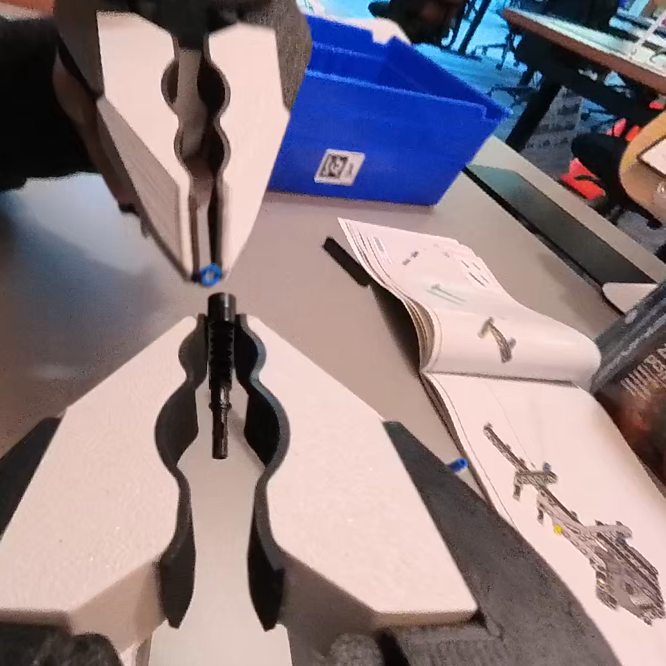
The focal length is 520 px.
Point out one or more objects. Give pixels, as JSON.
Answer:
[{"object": "loose blue pin", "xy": [456, 465]}]

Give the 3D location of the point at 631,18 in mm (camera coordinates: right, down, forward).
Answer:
(2218, -2429, 4871)

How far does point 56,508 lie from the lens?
0.068 metres

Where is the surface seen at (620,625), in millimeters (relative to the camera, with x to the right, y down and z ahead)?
(127, 137, 263)

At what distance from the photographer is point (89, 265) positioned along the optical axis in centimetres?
30.1

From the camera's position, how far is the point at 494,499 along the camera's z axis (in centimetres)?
29.0

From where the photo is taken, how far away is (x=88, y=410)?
88mm

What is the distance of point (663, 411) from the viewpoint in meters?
0.366

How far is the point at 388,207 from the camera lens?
1.769ft

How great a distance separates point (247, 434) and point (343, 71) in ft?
2.036

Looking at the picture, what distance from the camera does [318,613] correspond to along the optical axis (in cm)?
6.7

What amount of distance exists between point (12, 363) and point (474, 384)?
277 mm

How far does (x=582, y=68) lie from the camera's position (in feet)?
7.400
